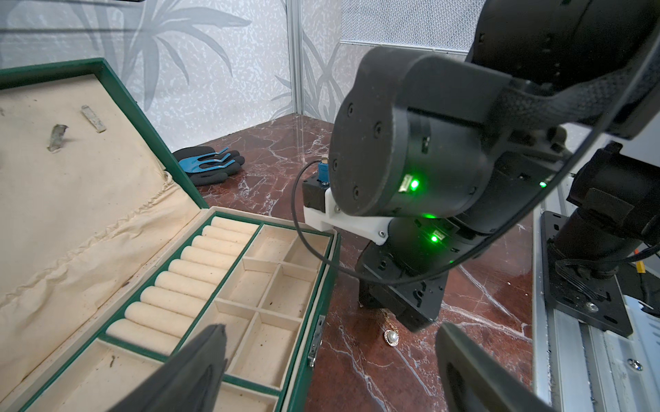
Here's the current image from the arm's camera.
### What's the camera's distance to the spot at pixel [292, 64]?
804 millimeters

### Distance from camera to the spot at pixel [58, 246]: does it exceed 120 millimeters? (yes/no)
Yes

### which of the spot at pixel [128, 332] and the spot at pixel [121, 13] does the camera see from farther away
The spot at pixel [121, 13]

